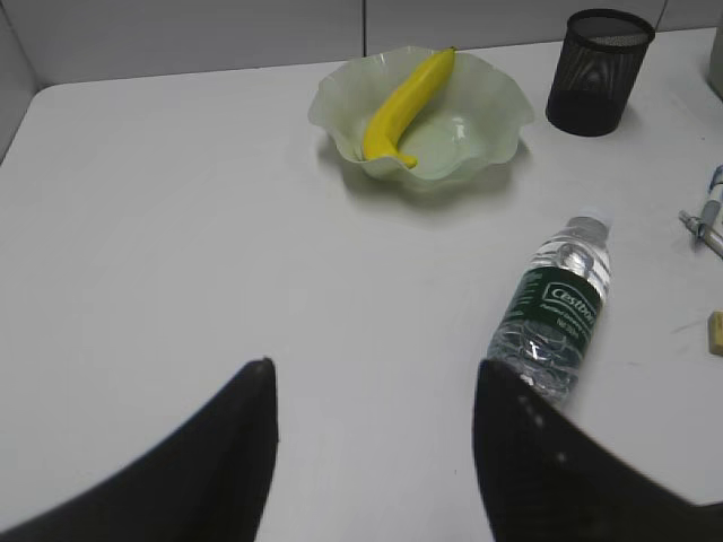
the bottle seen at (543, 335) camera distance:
36 centimeters
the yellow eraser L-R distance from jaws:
right: 26 centimeters
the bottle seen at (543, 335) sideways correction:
right: 11 centimeters
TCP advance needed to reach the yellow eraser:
27 centimeters
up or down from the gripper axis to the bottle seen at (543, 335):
down
